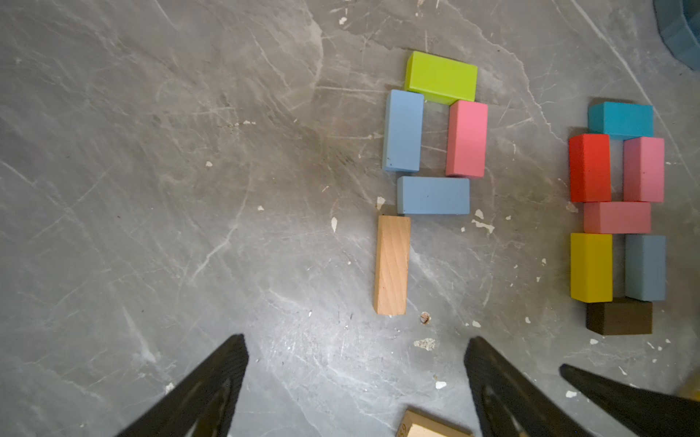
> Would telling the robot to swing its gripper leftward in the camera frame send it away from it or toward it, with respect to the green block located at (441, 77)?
away from it
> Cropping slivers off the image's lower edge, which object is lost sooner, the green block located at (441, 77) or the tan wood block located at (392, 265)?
the tan wood block
